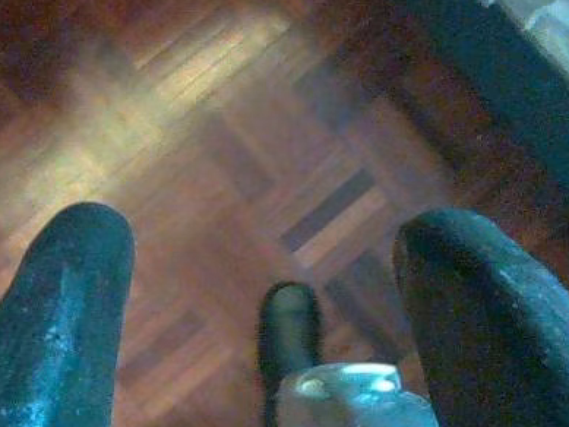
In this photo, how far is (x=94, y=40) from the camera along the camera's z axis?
66.7cm

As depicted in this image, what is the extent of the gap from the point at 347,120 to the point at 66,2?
1.173 feet

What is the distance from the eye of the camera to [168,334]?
26.29 inches

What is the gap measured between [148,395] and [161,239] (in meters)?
0.180

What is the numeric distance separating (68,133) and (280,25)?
27.8cm

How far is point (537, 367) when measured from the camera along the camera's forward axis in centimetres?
6.7

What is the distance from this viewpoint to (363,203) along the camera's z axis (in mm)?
693

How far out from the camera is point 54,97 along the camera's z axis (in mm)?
662

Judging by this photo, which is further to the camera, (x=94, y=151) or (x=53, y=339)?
(x=94, y=151)

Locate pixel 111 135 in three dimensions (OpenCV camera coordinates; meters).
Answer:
(-0.200, -0.090, 0.667)

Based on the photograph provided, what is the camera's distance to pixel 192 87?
0.677m

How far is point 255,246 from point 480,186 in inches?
10.63

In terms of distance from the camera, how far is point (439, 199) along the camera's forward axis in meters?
0.700

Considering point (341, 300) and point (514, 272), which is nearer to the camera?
point (514, 272)

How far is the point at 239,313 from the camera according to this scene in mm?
677

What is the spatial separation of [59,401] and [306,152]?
63.8 centimetres

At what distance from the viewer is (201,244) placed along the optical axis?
2.212 ft

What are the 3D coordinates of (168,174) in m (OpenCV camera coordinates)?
(-0.133, -0.044, 0.672)

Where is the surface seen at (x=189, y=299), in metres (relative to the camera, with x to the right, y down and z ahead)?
(-0.109, 0.100, 0.671)

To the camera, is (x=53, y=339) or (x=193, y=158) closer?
(x=53, y=339)

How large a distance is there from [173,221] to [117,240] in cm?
59.2
